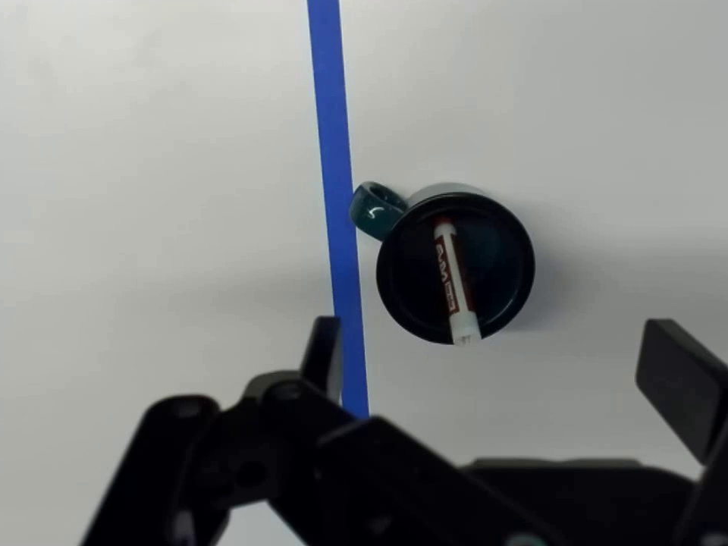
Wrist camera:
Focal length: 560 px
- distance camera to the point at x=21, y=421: 53.1cm
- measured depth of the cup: 38.9cm
